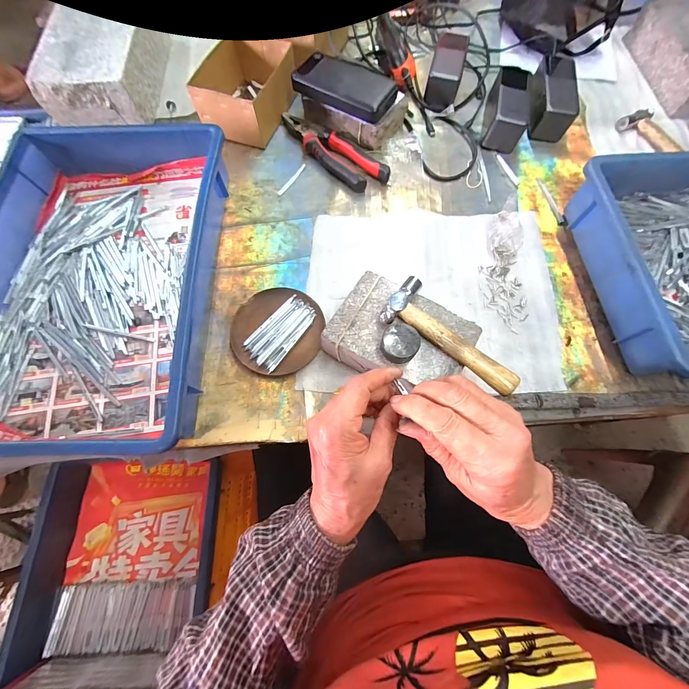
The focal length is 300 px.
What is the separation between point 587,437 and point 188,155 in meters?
1.18

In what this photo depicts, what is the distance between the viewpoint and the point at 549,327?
0.40 m

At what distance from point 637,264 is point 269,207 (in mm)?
474

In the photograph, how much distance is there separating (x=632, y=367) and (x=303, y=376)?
40.6 cm

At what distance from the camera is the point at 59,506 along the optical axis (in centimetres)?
52.2

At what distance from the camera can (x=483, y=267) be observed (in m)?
0.43

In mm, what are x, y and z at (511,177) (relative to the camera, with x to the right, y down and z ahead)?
(268, -268, 487)

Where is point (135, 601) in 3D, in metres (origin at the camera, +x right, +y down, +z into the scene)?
(-0.353, 0.434, 0.512)

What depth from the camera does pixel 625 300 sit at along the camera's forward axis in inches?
14.33

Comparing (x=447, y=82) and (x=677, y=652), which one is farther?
(x=447, y=82)

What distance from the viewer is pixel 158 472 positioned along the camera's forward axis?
1.906 feet

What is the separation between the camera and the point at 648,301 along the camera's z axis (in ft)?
1.09

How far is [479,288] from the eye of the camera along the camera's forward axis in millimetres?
420

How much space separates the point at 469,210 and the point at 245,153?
0.37 m

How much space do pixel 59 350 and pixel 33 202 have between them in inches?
8.77

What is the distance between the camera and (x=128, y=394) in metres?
0.36

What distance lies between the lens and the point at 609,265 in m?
0.38

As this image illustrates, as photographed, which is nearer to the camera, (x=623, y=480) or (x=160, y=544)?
(x=160, y=544)

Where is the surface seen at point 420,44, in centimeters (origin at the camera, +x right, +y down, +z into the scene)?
(14.8, -58.5, 59.2)

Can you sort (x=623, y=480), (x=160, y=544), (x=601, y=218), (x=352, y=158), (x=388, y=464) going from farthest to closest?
(x=623, y=480)
(x=160, y=544)
(x=352, y=158)
(x=601, y=218)
(x=388, y=464)

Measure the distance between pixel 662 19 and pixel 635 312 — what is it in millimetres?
621

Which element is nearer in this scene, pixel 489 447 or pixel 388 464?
pixel 489 447

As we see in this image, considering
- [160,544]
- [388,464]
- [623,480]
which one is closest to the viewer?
[388,464]
